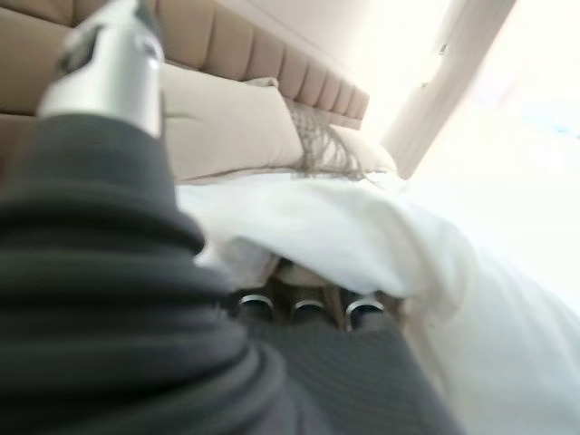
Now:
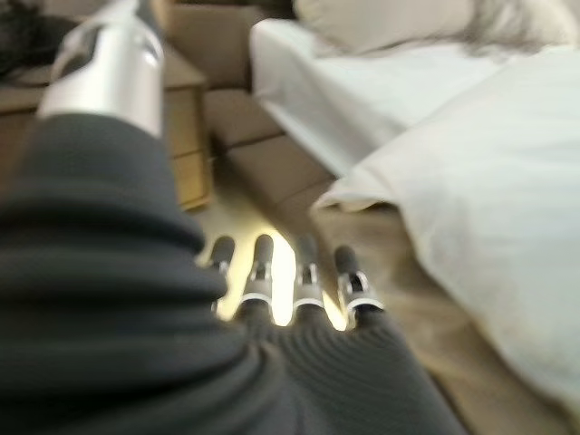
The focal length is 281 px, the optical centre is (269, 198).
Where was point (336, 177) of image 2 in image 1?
hidden
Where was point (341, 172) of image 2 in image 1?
hidden
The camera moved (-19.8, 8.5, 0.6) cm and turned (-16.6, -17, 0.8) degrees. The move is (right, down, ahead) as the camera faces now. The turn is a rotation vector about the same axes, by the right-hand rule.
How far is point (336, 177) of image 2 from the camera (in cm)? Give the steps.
In image 1: hidden, so can't triangulate
Depth ≈ 59.9 cm
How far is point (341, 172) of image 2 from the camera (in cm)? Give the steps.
In image 1: hidden, so can't triangulate
Depth ≈ 58.5 cm
